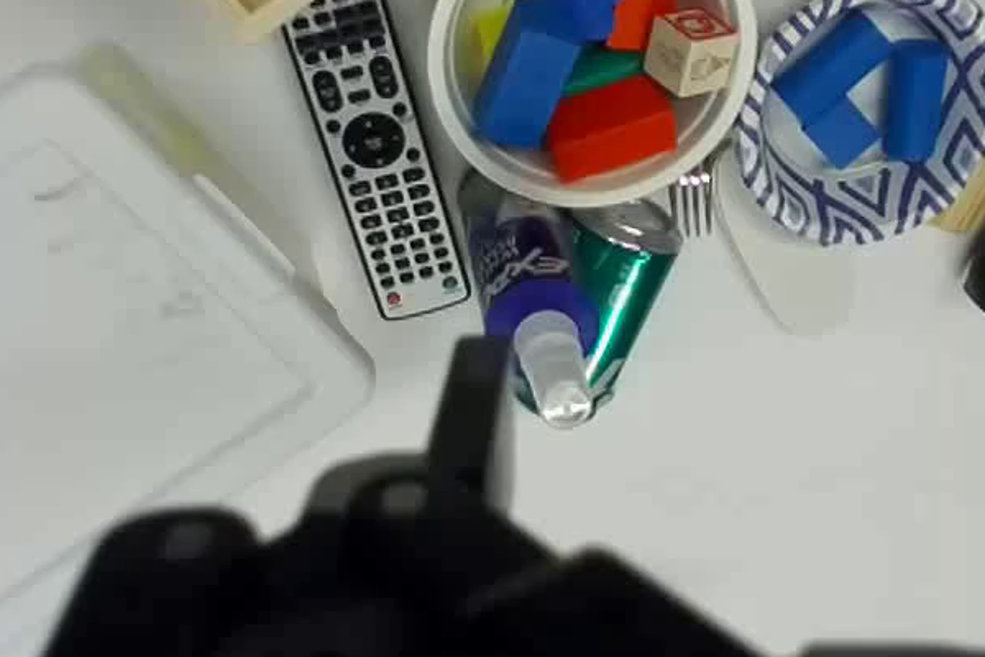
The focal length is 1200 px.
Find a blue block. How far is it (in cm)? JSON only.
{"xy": [537, 48], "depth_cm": 53.1}
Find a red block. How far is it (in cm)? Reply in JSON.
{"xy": [609, 130], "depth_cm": 57.2}
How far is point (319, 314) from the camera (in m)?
0.540
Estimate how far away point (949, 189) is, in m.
0.667
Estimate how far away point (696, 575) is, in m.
0.827
